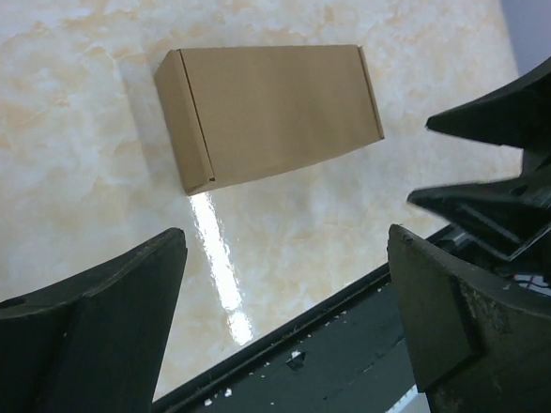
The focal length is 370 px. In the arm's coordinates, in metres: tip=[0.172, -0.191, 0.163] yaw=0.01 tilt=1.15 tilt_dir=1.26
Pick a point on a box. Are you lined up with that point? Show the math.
Box: at (274, 113)
Spot straight below the gripper: (171, 243)
Error right in the picture ≈ 0.056 m
Error up in the picture ≈ 0.096 m
Picture right, in the arm's axes = (cos(yaw), sin(yaw)) = (cos(0.01), sin(0.01)) = (1.000, 0.010)
Picture up, in the arm's axes = (-sin(yaw), cos(yaw)) = (-0.010, 1.000)
Move = error right × picture right + error up × picture up = 0.056 × (1.000, 0.010) + 0.096 × (-0.010, 1.000) = (0.055, 0.097) m
Target = tip + move = (0.172, -0.191) + (0.055, 0.097) = (0.227, -0.094) m
Length of the move = √(0.055² + 0.097²) = 0.112 m
Lined up (within 0.02 m)? 0.112 ≥ 0.02, so no
